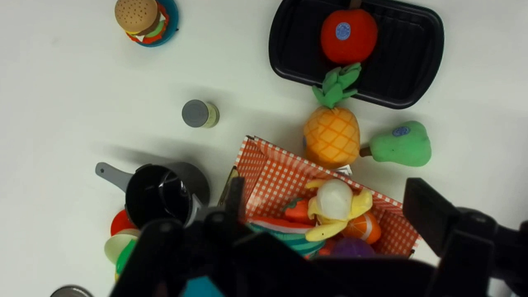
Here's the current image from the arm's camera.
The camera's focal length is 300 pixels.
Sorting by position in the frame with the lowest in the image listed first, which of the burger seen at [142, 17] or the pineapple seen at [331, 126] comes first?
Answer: The pineapple
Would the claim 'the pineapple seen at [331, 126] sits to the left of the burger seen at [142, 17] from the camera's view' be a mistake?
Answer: Yes
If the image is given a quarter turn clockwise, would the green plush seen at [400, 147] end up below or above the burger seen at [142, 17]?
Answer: Below
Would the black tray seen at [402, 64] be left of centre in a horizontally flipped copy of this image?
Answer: Yes
